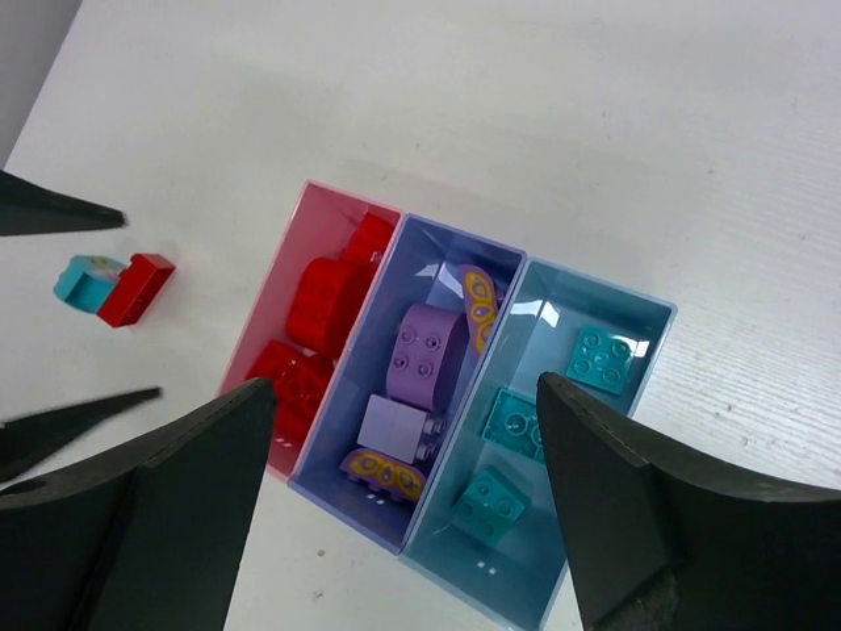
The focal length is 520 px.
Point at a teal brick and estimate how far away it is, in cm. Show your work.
Pixel: (90, 280)
Edge pixels: (73, 306), (100, 256)
Apparent size = √((100 − 73)² + (306 − 256)²) = 57 px
Real size ≈ 4.8 cm
Depth = focal length × real size / apparent size = 520 × 4.8 / 57 = 43.8 cm
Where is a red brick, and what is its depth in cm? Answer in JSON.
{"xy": [137, 288], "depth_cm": 41.3}
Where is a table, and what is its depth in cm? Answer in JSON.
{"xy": [526, 105], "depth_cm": 35.4}
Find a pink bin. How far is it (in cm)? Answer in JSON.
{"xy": [346, 197], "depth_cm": 31.1}
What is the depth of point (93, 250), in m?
0.484
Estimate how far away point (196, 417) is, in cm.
11.1
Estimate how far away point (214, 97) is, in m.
0.461
